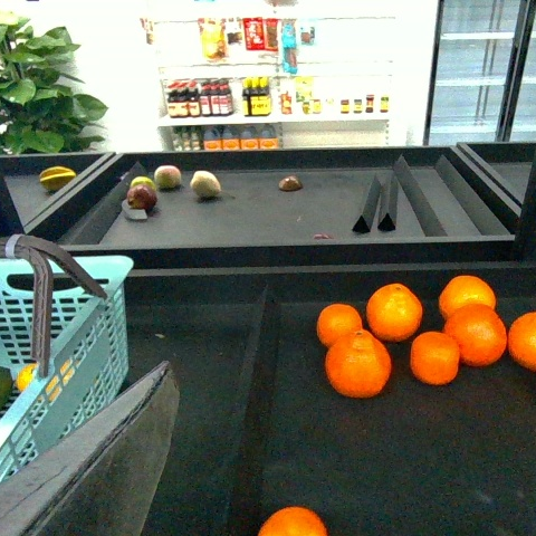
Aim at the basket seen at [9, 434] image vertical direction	down
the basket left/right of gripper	left
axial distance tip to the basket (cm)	16
